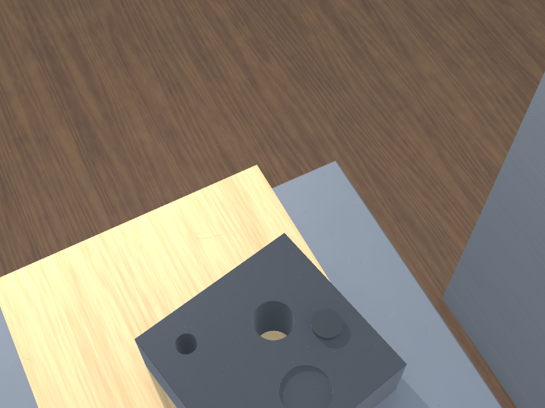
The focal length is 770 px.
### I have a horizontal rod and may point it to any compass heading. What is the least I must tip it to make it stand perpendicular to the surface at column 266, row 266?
90°

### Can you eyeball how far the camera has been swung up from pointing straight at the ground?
31°

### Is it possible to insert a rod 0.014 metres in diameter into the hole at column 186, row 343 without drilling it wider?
Yes

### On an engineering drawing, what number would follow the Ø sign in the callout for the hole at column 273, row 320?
0.040 metres

